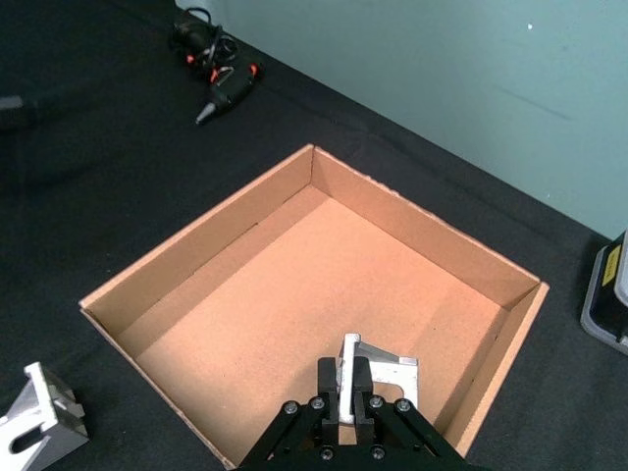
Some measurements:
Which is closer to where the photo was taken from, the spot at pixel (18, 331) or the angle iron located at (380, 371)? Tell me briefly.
The angle iron located at (380, 371).
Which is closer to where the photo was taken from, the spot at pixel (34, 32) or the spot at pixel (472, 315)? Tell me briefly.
The spot at pixel (472, 315).
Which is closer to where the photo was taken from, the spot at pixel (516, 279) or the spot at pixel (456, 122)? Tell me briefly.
The spot at pixel (516, 279).
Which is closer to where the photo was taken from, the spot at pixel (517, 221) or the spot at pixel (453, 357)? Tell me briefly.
The spot at pixel (453, 357).
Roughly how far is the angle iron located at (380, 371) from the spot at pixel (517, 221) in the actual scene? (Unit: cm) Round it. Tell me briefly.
25 centimetres or so.
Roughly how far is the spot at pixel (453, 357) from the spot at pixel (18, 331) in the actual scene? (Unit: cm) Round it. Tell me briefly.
Approximately 28 centimetres.
